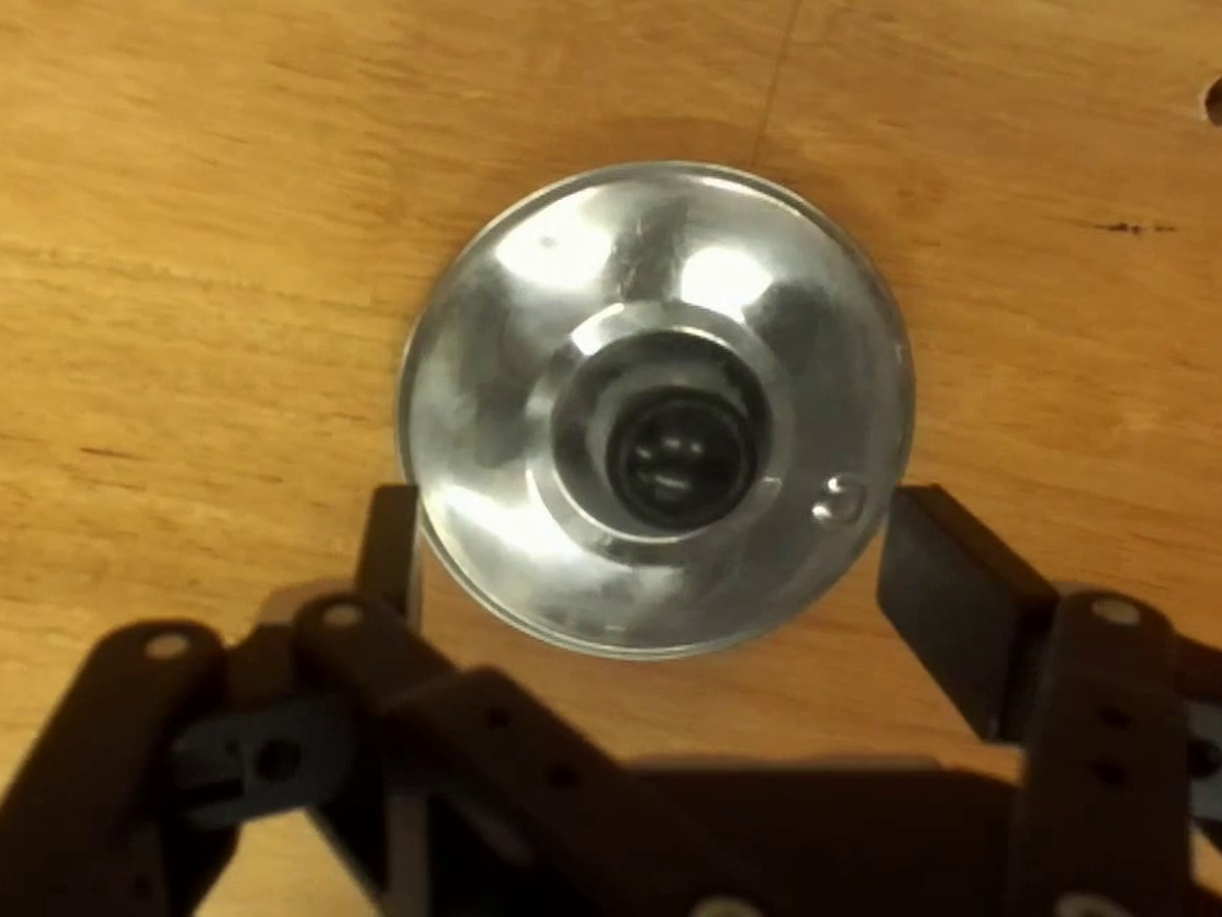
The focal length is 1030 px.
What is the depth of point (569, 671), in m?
0.211
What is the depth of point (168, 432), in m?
0.198
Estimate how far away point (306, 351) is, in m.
0.194
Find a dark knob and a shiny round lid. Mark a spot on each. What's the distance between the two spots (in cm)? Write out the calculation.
Dark knob: at (678, 443), depth ≈ 17.3 cm
Shiny round lid: at (655, 394), depth ≈ 17.5 cm
Difference across the image ≈ 0.9 cm
Depth difference = 17.5 - 17.3 = 0.2 cm
Distance = √(difference across the image² + depth difference²) = √(0.9² + 0.2²) = 0.9 cm
